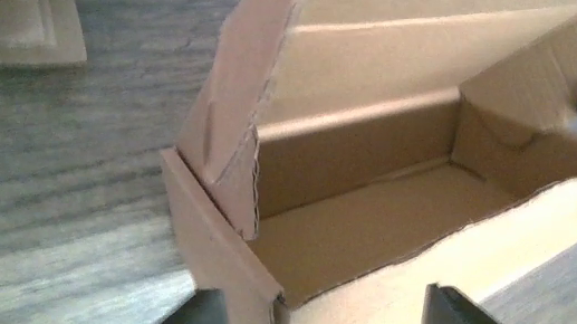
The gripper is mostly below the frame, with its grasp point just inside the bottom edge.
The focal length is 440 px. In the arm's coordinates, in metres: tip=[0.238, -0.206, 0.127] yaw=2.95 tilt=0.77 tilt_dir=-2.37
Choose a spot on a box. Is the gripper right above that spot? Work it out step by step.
Box: at (377, 149)
Going straight down, the gripper lands at: (298, 303)
Error right in the picture ≈ 0.091 m
Error up in the picture ≈ 0.061 m
Picture right, in the arm's axes = (cos(yaw), sin(yaw)) = (cos(2.95), sin(2.95)) = (-0.982, 0.190)
Picture up, in the arm's axes = (-sin(yaw), cos(yaw)) = (-0.190, -0.982)
Move = error right × picture right + error up × picture up = 0.091 × (-0.982, 0.190) + 0.061 × (-0.190, -0.982) = (-0.101, -0.043) m
New position = tip + move = (0.238, -0.206) + (-0.101, -0.043) = (0.137, -0.249) m
Length of the move = √((-0.101)² + (-0.043)²) = 0.110 m
Lined up (within 0.02 m)? 0.110 ≥ 0.02, so no
